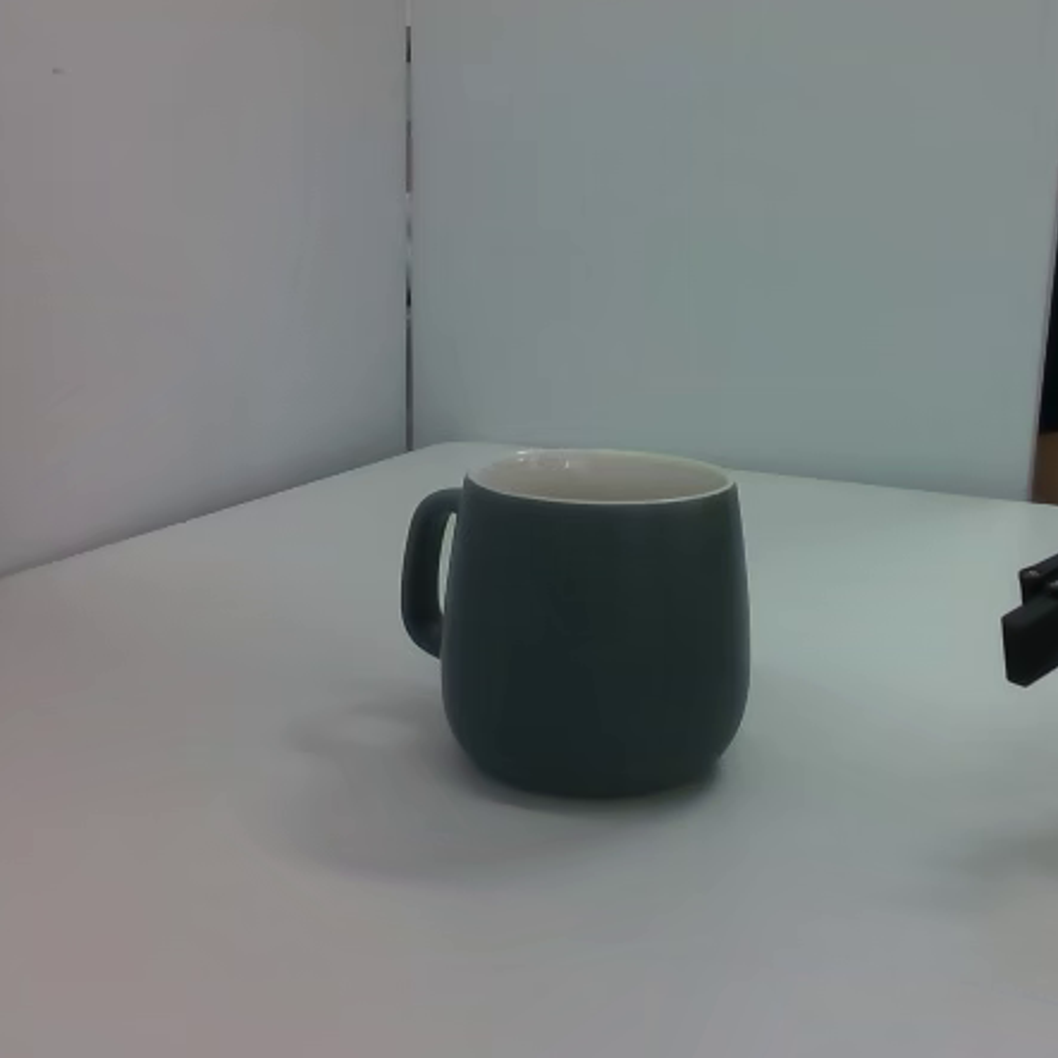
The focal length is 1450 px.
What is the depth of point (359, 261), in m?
0.82
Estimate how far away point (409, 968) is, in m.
0.33
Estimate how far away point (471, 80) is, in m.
0.83
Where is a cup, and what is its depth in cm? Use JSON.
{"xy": [588, 629], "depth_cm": 39.8}
